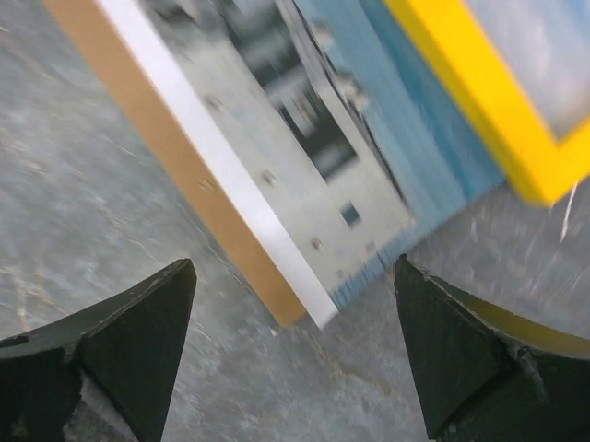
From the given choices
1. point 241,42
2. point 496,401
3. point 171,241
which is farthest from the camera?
point 171,241

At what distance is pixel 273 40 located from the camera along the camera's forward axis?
0.196 m

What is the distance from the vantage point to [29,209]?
206 mm

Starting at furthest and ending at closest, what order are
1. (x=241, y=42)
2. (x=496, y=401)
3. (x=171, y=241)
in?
(x=171, y=241) → (x=241, y=42) → (x=496, y=401)

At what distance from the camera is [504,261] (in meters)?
0.235

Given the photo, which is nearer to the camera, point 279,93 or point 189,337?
point 279,93

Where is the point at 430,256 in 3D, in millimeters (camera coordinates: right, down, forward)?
(79, 21, 230)

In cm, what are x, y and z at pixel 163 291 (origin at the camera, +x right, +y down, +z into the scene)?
(-3.7, 2.0, 11.4)

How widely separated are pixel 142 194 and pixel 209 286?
0.061m

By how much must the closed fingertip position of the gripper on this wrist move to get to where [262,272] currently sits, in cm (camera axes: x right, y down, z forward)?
(-1.7, 1.1, 6.8)

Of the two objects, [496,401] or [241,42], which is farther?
[241,42]

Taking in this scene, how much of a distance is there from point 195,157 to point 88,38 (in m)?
0.074

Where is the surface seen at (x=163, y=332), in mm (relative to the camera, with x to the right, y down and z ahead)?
(-38, 32, 114)

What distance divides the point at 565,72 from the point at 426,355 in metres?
0.191

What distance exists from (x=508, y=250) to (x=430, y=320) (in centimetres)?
15.4

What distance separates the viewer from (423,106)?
0.686 feet

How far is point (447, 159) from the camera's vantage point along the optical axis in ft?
0.708

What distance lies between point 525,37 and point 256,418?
10.34 inches

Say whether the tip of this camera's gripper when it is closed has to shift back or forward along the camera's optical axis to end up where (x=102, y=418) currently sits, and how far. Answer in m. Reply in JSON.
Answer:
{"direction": "back", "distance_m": 0.070}

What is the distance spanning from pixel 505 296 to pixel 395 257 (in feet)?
0.255

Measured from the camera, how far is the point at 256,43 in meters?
0.196

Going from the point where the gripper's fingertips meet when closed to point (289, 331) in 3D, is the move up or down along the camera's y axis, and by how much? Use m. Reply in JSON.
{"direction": "down", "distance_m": 0.047}

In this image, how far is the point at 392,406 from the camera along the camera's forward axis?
9.71 inches

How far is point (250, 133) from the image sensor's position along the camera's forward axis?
0.203 metres

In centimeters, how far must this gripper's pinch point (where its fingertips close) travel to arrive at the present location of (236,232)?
7.1

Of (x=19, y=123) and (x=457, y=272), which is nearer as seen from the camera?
(x=19, y=123)

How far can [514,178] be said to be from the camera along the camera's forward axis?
21.8 centimetres
